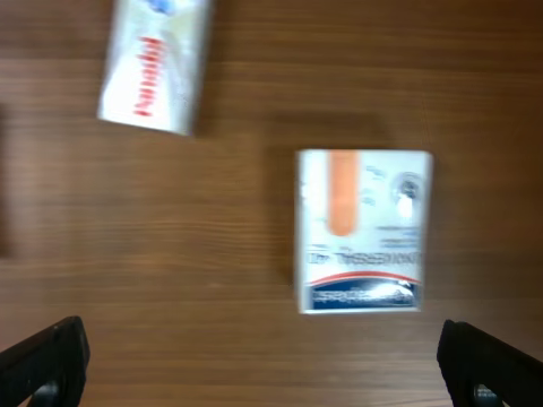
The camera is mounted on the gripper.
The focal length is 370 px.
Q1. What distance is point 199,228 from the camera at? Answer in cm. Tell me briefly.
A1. The camera is separated from point 199,228 by 26.8 centimeters.

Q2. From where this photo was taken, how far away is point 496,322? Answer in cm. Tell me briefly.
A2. Point 496,322 sits 29.1 centimeters from the camera.

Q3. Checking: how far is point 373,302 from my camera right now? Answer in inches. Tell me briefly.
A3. In this image, the depth of point 373,302 is roughly 9.5 inches.

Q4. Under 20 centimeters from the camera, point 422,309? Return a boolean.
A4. False

